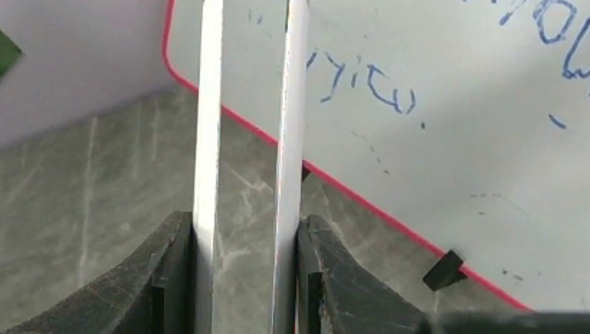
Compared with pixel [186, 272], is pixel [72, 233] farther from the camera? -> Yep
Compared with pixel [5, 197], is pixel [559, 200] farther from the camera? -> Nope
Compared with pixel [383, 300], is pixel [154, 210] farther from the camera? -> Yep
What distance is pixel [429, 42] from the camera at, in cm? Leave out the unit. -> 40.8
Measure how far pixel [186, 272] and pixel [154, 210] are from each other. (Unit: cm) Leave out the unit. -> 42.9
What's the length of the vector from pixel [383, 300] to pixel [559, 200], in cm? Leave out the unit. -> 34.8
